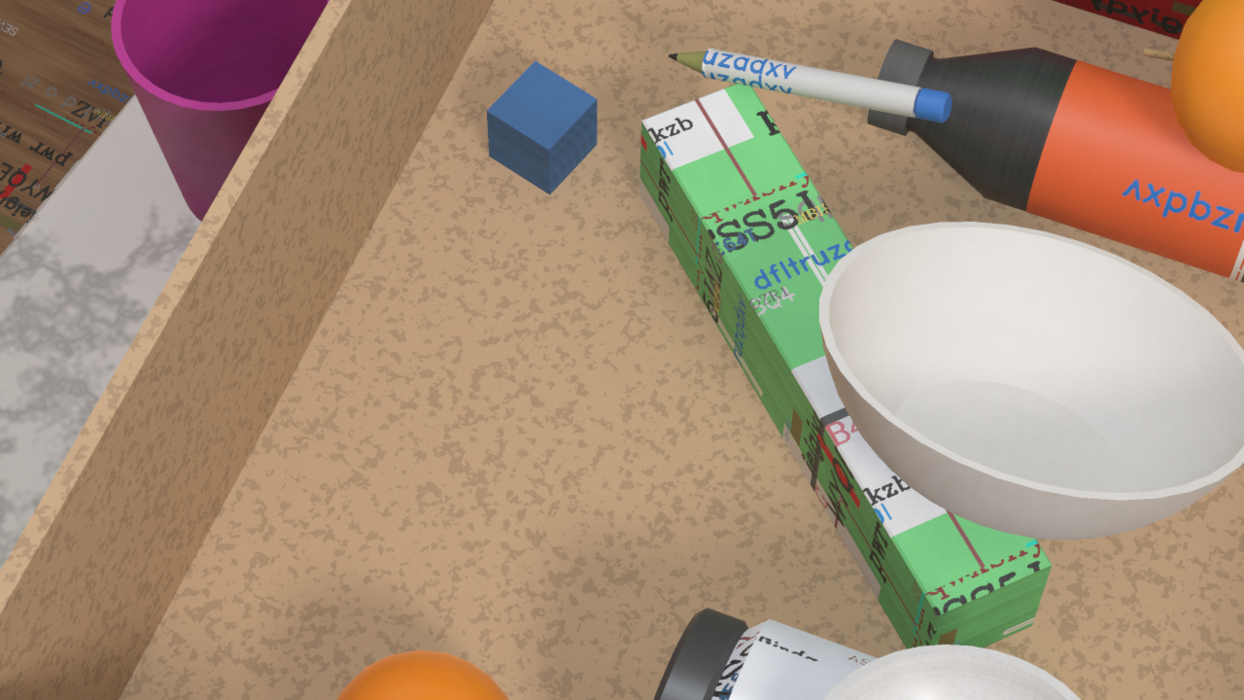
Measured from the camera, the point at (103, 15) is 1.97 m away.
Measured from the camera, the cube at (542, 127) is 0.90 m away.
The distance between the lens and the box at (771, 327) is 0.84 m.
